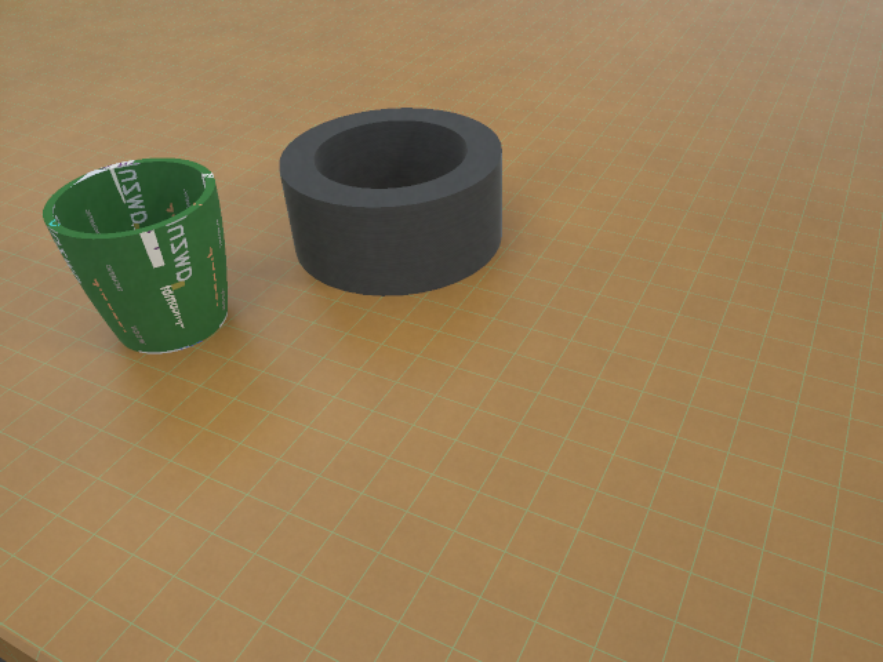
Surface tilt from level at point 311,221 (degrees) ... 90°
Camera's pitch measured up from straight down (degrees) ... 51°
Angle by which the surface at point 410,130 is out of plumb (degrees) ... 0°
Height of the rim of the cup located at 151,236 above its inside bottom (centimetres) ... 6.2 centimetres
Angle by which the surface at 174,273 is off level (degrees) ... 83°
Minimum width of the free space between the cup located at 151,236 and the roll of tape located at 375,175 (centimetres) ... 3.4 centimetres
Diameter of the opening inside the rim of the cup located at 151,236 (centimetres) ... 6.1 centimetres
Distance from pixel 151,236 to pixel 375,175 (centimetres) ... 15.7 centimetres
